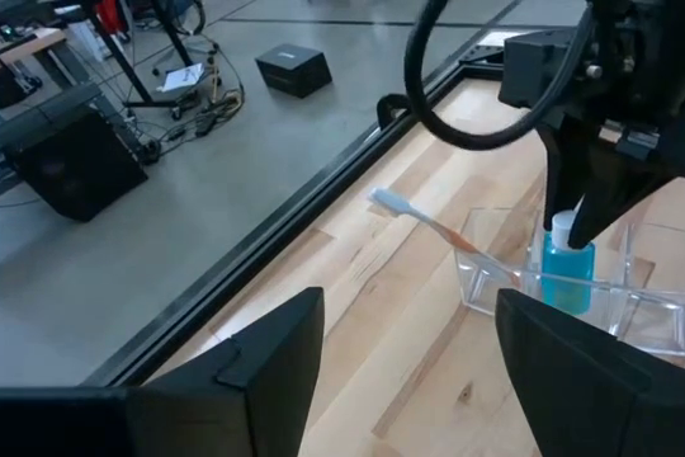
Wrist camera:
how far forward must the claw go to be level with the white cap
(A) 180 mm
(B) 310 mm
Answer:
(A)
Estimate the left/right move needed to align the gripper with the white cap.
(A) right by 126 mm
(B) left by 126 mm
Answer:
(A)
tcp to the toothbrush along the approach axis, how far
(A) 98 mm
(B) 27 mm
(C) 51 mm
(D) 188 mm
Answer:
(D)
